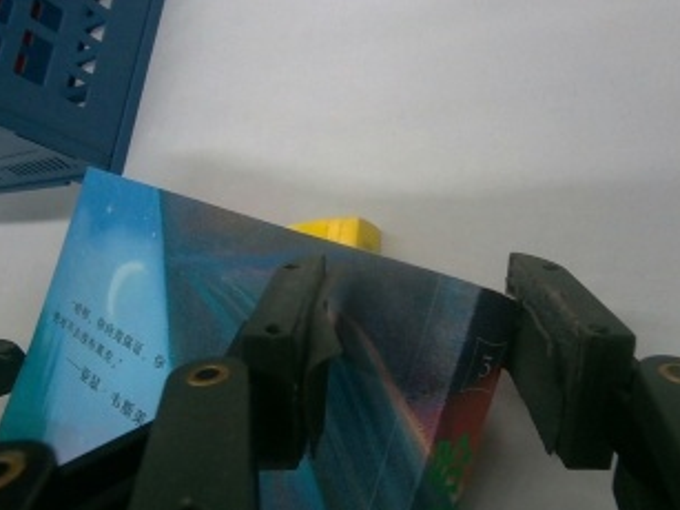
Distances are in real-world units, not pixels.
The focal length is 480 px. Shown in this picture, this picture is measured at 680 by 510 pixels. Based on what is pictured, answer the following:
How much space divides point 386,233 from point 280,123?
7.1 centimetres

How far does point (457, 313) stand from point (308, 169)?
0.098 metres

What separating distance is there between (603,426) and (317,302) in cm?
5.0

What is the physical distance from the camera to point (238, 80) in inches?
8.41

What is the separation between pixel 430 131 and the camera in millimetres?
153

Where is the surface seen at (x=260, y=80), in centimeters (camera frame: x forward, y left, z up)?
(20.6, 3.3, 7.3)

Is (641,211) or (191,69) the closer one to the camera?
(641,211)

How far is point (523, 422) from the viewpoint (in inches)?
4.65

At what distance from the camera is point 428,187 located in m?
0.149

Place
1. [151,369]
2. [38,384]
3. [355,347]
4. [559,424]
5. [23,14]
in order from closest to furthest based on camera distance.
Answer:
1. [559,424]
2. [355,347]
3. [151,369]
4. [38,384]
5. [23,14]

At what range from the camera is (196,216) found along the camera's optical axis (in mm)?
141

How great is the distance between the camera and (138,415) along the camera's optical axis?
0.437 ft

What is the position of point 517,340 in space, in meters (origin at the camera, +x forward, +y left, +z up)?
(0.088, -0.033, -0.016)

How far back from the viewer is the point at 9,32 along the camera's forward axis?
0.684 feet

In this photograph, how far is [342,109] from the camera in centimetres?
17.6

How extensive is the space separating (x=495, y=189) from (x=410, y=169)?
0.029 meters

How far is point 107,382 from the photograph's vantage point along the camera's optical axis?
15.1 cm

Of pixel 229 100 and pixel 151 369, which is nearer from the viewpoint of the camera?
pixel 151 369

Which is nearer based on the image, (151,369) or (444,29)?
(151,369)

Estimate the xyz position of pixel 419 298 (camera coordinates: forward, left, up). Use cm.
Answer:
(10.5, -1.8, -0.9)

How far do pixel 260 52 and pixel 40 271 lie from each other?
0.171 metres

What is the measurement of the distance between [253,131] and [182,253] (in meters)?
0.078

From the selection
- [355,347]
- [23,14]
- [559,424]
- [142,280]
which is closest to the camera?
[559,424]
